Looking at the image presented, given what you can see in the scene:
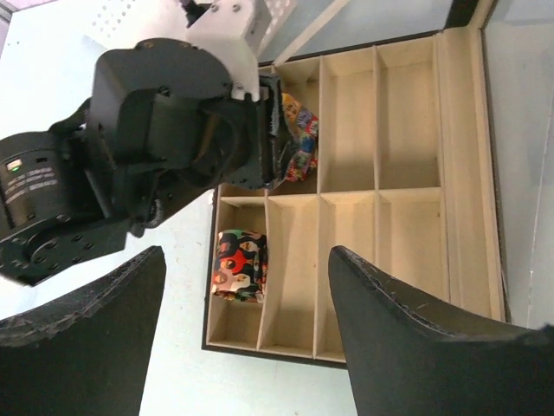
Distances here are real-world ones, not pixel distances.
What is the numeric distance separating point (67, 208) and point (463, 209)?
353 millimetres

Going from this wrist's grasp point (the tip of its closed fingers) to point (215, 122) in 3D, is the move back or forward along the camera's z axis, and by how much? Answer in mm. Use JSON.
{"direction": "forward", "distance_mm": 85}

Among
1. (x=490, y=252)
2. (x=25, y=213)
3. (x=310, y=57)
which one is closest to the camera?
(x=25, y=213)

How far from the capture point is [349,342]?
12.1cm

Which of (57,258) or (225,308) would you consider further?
(225,308)

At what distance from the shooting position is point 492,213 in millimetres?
378

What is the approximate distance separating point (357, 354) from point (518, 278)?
0.316 meters

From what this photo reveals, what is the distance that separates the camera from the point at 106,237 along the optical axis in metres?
0.223

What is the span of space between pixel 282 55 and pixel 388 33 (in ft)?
0.437

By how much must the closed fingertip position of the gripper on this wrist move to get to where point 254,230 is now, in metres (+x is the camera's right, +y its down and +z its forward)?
(-0.013, 0.009, 0.285)

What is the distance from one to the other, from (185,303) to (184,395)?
108mm

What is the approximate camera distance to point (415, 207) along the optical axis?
1.316ft

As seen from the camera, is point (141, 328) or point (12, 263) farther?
point (12, 263)

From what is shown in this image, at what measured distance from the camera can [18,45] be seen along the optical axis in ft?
2.360

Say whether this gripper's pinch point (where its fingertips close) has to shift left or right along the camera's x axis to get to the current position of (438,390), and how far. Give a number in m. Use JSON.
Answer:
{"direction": "right", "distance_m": 0.041}

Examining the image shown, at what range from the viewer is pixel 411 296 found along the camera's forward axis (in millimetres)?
94

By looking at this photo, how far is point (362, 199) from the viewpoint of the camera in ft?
1.347

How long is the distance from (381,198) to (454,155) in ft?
0.283

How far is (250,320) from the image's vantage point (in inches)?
16.31

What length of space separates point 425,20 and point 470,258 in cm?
28.0

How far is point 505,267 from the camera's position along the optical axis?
36.4 centimetres

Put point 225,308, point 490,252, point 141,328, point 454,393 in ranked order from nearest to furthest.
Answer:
1. point 454,393
2. point 141,328
3. point 490,252
4. point 225,308

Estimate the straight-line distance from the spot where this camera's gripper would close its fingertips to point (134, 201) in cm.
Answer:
11.5

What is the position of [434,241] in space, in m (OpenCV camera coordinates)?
(0.158, 0.034, 0.389)

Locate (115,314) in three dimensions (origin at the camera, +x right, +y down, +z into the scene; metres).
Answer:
(-0.042, 0.027, 0.093)

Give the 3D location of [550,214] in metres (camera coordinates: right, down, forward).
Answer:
(0.253, 0.006, 0.364)

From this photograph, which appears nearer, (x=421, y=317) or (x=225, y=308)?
(x=421, y=317)
